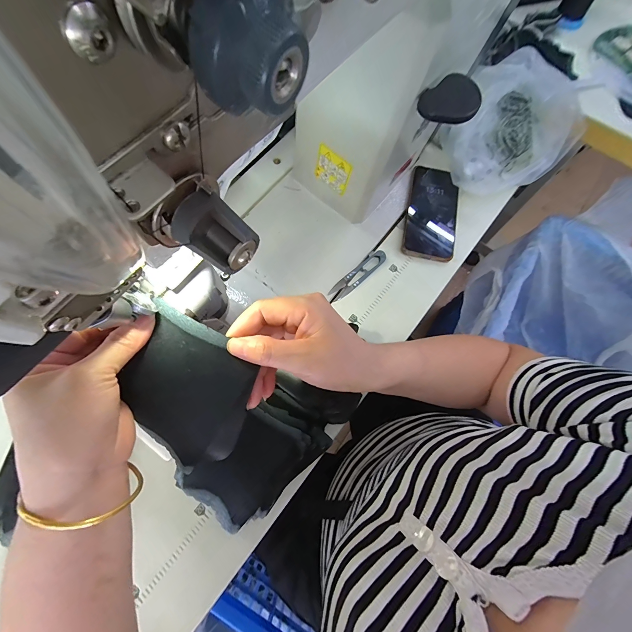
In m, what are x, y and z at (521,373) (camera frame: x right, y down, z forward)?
(0.198, 0.056, 0.290)

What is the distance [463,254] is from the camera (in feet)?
1.460

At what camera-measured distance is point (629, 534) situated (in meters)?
0.155

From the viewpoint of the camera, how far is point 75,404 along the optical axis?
0.546ft

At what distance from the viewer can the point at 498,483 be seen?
0.204 m

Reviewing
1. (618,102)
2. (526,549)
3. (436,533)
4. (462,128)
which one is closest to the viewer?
(526,549)

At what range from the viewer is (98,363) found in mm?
181

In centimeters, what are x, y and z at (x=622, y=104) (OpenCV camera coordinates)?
(54.6, -37.6, 53.4)

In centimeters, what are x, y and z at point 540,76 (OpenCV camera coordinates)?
(30.4, -32.3, 40.6)

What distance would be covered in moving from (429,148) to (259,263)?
34.7 centimetres

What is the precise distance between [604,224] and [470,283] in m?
0.319

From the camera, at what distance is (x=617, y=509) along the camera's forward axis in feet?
0.538

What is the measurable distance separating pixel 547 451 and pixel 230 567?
0.340 meters

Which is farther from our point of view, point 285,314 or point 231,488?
point 231,488

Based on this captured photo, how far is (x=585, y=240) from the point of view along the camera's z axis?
686 mm

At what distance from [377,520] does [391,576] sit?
3.9cm

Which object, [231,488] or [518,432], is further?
[231,488]

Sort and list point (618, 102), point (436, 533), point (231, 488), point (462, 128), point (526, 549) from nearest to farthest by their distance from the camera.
point (526, 549) < point (436, 533) < point (231, 488) < point (462, 128) < point (618, 102)

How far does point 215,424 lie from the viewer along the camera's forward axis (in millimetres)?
227

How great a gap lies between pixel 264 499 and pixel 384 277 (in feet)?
1.051

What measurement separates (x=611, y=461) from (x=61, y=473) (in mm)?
312

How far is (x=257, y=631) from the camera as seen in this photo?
439mm

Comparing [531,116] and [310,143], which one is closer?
[310,143]
